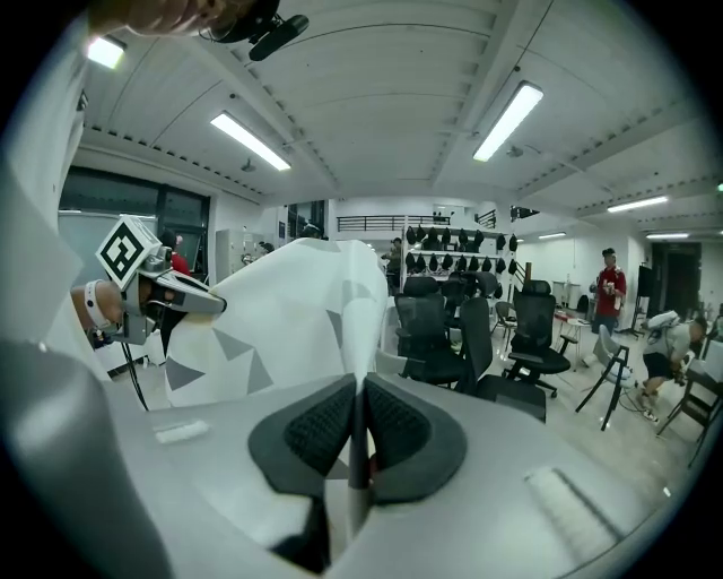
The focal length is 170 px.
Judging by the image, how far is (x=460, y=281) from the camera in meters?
2.13

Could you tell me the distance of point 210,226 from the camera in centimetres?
242.6

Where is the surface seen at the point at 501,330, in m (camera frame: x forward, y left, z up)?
(2.725, -2.706, -0.813)

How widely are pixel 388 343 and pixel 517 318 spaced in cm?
143.3

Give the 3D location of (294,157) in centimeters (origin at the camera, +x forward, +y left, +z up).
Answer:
(214.5, 103.6, 201.8)

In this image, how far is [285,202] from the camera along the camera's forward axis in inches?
133.89

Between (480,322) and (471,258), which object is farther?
(471,258)

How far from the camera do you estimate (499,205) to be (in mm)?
2702

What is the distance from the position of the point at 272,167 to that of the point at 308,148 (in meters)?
0.93

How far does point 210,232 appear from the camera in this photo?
243.9 cm

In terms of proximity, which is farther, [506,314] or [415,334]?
[506,314]

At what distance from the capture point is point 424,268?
258.9 centimetres

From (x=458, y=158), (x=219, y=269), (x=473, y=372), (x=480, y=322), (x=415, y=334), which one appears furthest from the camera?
(x=219, y=269)

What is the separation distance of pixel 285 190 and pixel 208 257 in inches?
83.19

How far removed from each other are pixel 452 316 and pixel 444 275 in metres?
0.69

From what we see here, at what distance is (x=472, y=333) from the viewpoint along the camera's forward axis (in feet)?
2.56

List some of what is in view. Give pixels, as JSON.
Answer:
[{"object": "sheet", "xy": [295, 304]}]

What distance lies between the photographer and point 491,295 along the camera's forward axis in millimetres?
2487
